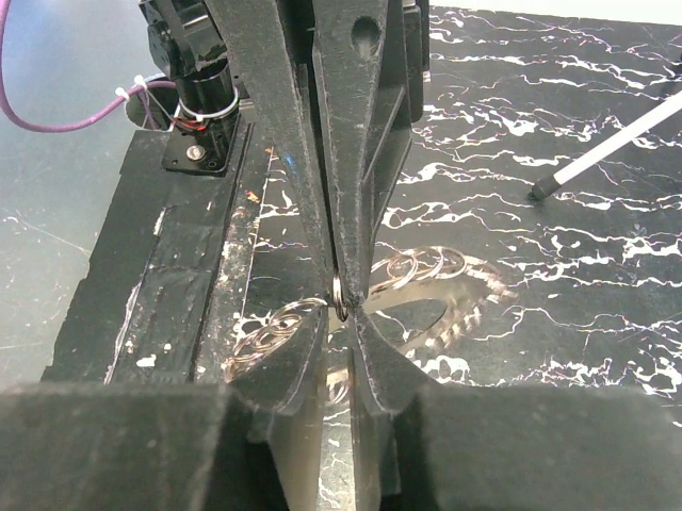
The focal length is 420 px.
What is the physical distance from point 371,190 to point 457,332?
0.279m

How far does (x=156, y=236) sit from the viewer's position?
410 millimetres

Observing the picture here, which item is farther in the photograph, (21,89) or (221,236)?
(21,89)

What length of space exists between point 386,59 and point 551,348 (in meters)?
0.333

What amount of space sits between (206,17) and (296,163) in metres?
0.325

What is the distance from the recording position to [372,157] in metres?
0.124

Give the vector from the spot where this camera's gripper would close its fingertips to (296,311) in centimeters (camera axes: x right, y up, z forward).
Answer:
(-3.9, -2.7, 23.0)

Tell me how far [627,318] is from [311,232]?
0.385 m

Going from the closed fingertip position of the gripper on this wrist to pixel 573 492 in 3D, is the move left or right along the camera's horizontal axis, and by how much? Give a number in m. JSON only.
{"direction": "right", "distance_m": 0.017}

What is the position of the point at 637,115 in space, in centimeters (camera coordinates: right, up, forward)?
(37.3, 18.2, 51.9)

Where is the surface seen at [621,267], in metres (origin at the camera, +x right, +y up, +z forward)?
(0.281, -0.008, 0.415)

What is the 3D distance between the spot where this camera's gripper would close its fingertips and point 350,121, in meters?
0.067

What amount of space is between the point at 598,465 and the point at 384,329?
349mm

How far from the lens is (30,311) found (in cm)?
36.8

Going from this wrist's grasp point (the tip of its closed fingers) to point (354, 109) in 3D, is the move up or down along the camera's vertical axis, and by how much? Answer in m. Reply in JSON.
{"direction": "up", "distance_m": 0.062}

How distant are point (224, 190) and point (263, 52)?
1.139 feet

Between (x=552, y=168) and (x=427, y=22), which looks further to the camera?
(x=552, y=168)

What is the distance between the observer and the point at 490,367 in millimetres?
362

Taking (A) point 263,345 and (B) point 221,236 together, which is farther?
(B) point 221,236

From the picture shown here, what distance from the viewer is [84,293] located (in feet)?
1.241

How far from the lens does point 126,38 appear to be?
550 mm

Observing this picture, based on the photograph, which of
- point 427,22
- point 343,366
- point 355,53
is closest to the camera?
point 355,53

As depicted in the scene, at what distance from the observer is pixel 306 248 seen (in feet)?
1.349

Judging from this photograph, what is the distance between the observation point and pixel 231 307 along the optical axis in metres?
0.383

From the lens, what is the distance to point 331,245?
133 millimetres

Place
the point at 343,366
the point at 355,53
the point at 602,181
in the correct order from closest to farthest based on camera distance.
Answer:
1. the point at 355,53
2. the point at 343,366
3. the point at 602,181

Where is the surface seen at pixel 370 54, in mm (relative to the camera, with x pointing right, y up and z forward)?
(8, 55, 112)
